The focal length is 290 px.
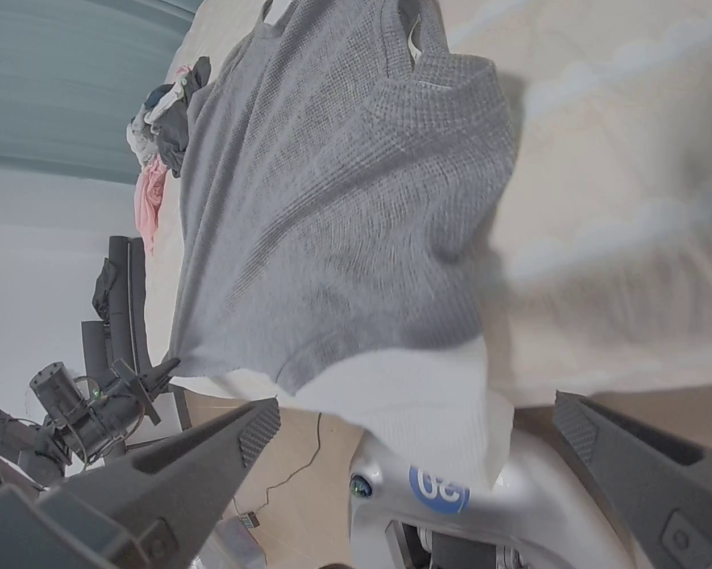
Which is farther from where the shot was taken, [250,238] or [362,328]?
[250,238]

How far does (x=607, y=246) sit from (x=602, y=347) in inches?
1.93

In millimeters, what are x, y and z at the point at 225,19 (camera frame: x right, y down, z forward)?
(-368, -647, 553)

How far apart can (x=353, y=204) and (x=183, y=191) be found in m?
0.441

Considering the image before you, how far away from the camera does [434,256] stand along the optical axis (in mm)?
130

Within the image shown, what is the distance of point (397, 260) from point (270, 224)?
0.153m

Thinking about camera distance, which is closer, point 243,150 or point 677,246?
point 677,246

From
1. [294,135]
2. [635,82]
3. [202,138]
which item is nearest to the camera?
[635,82]

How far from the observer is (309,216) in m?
0.218

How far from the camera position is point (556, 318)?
12.0 cm

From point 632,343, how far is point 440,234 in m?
0.107

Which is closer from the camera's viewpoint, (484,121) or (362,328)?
(484,121)

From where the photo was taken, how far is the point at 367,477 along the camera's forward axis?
44.6cm

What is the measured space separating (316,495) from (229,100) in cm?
128.3

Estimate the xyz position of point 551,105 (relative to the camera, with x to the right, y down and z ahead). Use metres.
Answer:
(0.092, -0.086, 0.106)

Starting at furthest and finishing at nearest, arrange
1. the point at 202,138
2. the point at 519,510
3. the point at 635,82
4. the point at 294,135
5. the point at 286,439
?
1. the point at 286,439
2. the point at 202,138
3. the point at 519,510
4. the point at 294,135
5. the point at 635,82

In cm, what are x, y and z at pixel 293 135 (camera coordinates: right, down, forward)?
(-5.9, -12.9, 24.2)

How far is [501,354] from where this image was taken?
0.473 ft

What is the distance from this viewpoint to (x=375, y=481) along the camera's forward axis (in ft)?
1.436

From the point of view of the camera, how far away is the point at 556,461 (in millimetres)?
285

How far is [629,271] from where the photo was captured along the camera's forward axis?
0.092 m

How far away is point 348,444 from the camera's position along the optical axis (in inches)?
35.07

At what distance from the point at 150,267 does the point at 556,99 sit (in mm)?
1085
